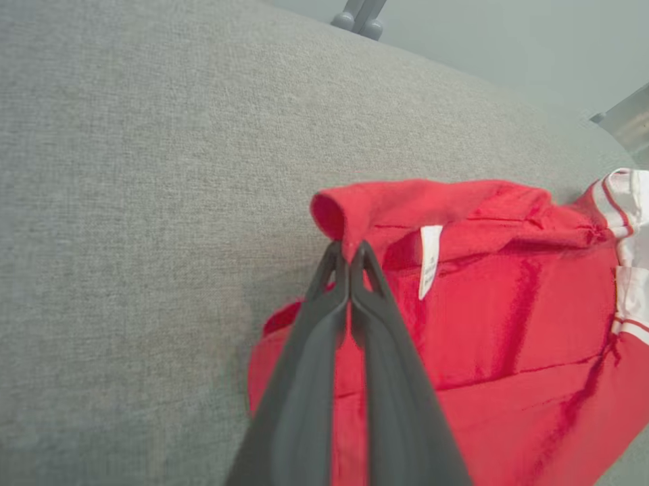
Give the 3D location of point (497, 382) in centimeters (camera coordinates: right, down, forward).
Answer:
(10.2, 8.3, 19.1)

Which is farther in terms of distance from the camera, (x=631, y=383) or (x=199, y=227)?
(x=631, y=383)

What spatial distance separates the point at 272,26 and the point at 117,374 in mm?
263

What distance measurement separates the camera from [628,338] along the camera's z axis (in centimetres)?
25.3

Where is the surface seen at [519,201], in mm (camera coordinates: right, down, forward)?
(142, -30, 232)

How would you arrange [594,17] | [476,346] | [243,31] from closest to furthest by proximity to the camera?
[476,346], [243,31], [594,17]

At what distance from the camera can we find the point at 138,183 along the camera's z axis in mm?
157

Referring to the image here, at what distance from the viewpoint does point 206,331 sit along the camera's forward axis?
0.471ft

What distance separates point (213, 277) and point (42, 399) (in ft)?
0.24

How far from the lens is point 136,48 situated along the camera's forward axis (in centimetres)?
19.1

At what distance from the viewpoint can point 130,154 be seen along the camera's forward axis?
16.1 centimetres

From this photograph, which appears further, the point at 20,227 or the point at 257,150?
the point at 257,150

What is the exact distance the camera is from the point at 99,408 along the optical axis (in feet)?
0.39

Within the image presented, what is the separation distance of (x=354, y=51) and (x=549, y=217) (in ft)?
0.73

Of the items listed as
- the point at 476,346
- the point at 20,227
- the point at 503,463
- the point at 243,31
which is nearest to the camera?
the point at 20,227

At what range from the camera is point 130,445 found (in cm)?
12.0

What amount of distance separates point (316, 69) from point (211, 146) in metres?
0.12

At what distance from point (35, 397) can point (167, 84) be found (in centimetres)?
16.3

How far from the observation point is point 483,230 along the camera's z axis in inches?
8.40

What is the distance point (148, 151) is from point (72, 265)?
0.07 m

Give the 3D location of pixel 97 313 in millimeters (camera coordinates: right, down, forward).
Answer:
(-88, 27, 130)

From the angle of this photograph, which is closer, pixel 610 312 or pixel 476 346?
pixel 476 346

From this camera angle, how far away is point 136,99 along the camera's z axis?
6.91 inches
